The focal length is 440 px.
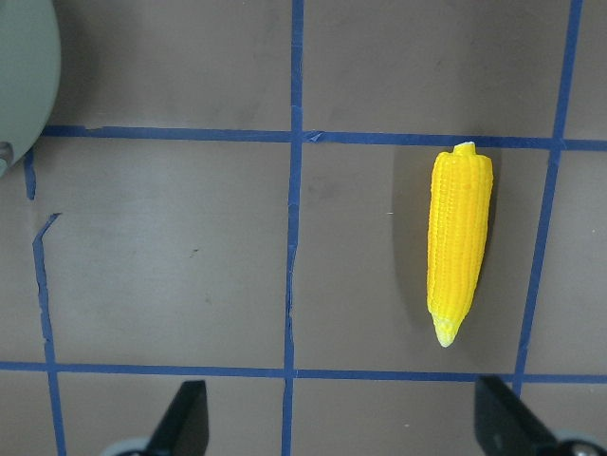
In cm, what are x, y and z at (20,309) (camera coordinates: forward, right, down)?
(44.1, -28.6, 8.0)

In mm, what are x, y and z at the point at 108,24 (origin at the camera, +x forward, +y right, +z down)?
(376, -168, -176)

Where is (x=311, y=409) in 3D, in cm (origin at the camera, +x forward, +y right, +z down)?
(47.0, 0.7, 19.2)

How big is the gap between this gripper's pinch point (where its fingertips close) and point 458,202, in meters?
0.249

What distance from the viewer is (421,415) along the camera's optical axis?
472 mm

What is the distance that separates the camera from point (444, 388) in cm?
46.4

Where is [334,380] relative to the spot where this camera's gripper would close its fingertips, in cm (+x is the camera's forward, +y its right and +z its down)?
(30.1, 1.9, 10.0)

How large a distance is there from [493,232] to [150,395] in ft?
1.273

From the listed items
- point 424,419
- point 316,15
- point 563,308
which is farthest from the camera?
point 424,419

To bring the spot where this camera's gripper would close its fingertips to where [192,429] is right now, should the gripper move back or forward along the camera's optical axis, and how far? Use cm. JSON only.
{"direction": "back", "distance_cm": 3.4}

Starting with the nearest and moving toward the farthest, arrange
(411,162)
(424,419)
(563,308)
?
1. (411,162)
2. (563,308)
3. (424,419)

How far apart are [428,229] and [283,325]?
0.562 ft

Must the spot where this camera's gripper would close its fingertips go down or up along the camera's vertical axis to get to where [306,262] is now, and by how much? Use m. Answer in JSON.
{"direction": "up", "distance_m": 0.026}

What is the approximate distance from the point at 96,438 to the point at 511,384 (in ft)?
1.478

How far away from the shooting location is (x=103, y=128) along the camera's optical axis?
1.301 feet

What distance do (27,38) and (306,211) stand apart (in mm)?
254

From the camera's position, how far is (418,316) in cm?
44.3

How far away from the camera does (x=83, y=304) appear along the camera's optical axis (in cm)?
43.9

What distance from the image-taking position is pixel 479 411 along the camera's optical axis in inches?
5.58

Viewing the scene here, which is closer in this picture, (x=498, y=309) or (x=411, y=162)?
(x=411, y=162)

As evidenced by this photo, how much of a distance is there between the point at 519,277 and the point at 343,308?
6.90 inches

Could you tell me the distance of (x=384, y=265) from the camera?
0.430 metres

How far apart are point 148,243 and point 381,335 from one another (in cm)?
24.9

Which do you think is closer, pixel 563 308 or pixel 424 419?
pixel 563 308

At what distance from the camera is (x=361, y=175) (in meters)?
0.408

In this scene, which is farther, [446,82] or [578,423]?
[578,423]

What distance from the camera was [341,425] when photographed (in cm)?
47.5
